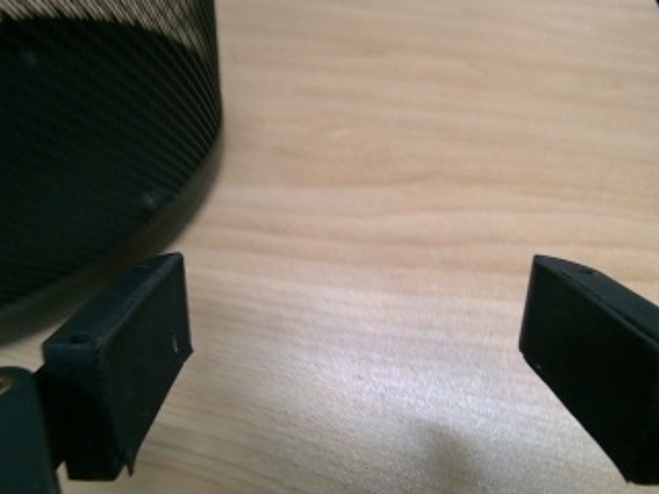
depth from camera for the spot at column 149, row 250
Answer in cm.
15.3
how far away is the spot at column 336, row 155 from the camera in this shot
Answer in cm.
18.7
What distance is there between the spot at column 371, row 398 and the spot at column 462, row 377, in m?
0.027
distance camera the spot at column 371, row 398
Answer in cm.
12.5
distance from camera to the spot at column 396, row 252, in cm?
15.7
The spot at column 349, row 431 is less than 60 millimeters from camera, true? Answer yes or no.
no
